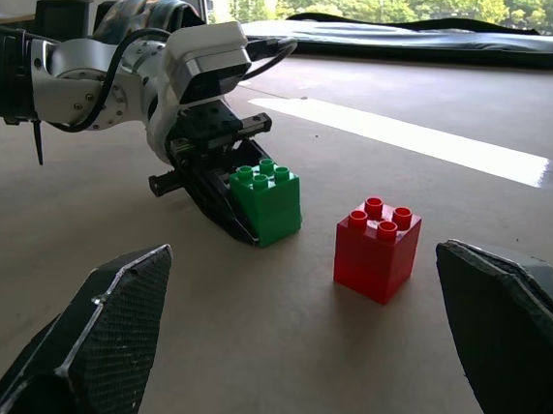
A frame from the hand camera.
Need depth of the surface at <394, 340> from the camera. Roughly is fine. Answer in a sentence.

The distance from the camera to the surface at <394, 340> is 0.18m.

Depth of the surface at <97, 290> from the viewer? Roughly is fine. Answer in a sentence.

In camera coordinates, the surface at <97, 290> has a depth of 0.07m.

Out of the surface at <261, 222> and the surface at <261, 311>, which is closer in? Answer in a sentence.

In the depth comparison of the surface at <261, 222> and the surface at <261, 311>, the closer one is the surface at <261, 311>.

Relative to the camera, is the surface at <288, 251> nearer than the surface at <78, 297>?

No

